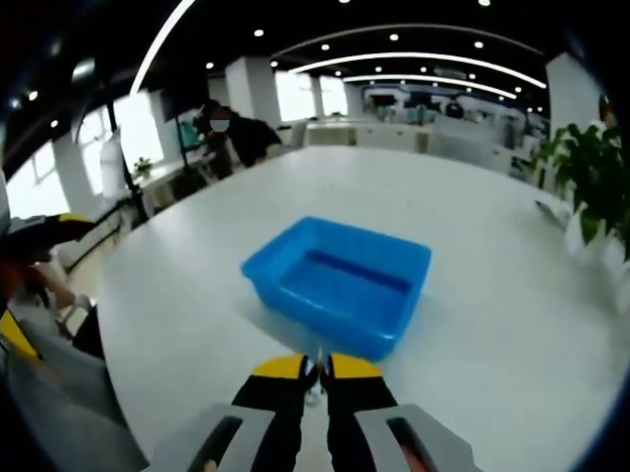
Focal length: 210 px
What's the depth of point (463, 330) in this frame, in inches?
Depth: 6.6 inches.
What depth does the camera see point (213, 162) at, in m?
The camera is 2.107 metres from point (213, 162).
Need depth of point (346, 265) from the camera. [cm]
About 27.1 centimetres from the camera.
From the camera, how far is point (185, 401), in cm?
It's about 13.0 centimetres away.
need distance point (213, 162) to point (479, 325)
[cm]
Looks like 251.5 centimetres.
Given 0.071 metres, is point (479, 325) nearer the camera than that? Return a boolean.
false
